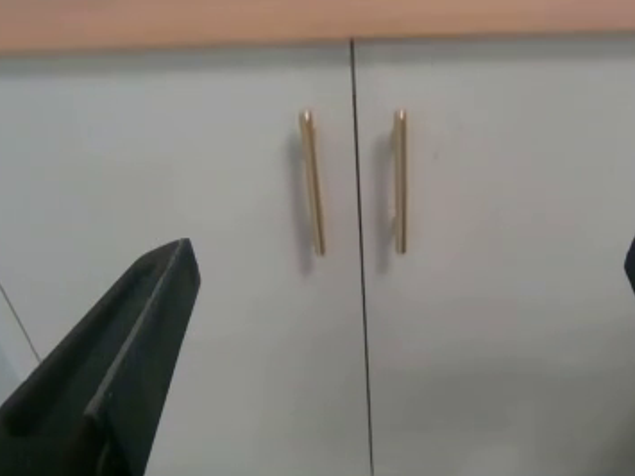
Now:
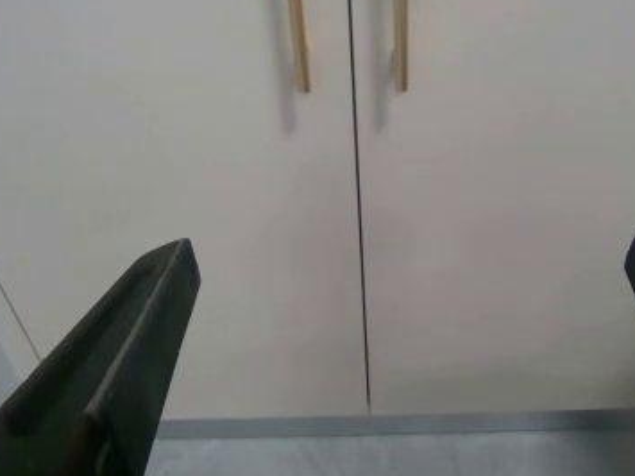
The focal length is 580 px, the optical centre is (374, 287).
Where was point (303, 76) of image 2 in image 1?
[319, 240]
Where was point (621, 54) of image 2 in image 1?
[588, 217]
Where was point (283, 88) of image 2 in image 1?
[301, 242]
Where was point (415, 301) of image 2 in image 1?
[414, 398]
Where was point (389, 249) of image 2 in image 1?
[390, 359]
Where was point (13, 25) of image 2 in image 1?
[75, 198]
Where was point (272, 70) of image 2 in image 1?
[292, 230]
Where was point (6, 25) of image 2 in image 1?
[69, 198]
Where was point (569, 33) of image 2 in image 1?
[544, 202]
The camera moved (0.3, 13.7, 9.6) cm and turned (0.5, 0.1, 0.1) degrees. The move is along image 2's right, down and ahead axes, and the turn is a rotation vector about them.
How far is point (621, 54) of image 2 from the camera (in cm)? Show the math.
Same point in image 1: (588, 217)
Lens distortion: small
With the camera's turn undone = (588, 217) rotated by (-0.5, -0.1, -0.1) degrees = (587, 222)
Disparity in y = 222 - 54 = 168 px
Pixels from centre = 222 - 287 = -65 px
Depth = (focal length * move down - pixels from centre * move ahead) / disparity = (580 * 13.7 - (-65) * 9.6) / 168 = (7946 - (-624)) / 168 = 8570 / 168 = 51.0 cm
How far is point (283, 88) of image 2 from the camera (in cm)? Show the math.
Same point in image 1: (301, 242)
Lens distortion: small
With the camera's turn undone = (301, 242) rotated by (-0.5, -0.1, -0.1) degrees = (300, 247)
Disparity in y = 247 - 88 = 159 px
Pixels from centre = 247 - 287 = -40 px
Depth = (focal length * move down - pixels from centre * move ahead) / disparity = (580 * 13.7 - (-40) * 9.6) / 159 = (7946 - (-384)) / 159 = 8330 / 159 = 52.4 cm
